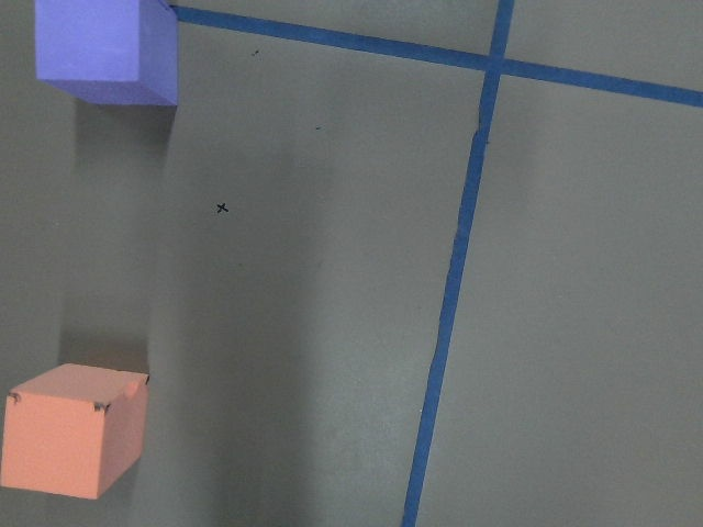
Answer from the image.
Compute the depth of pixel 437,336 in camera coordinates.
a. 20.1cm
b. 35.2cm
b.
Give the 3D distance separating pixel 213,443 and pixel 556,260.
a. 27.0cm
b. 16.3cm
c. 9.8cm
a.
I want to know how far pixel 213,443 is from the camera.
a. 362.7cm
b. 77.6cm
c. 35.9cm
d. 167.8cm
c.
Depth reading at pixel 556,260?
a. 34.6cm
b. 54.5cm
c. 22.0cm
a.
